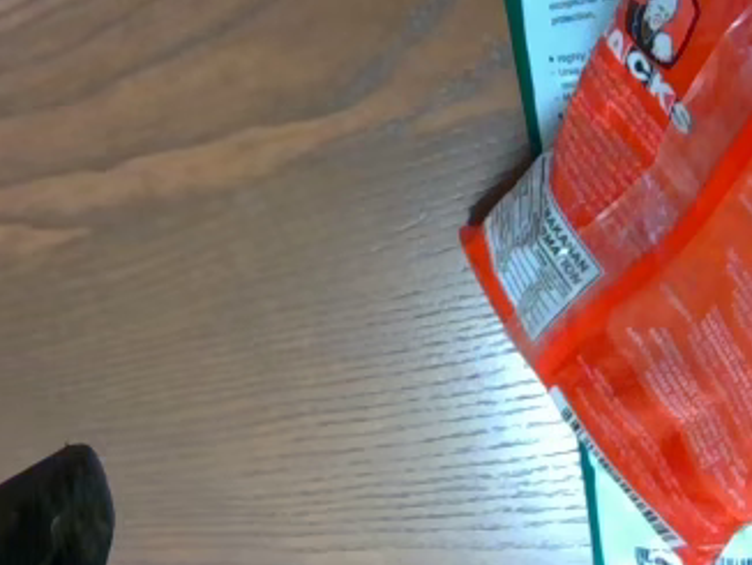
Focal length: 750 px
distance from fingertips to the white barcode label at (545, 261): 8 centimeters.
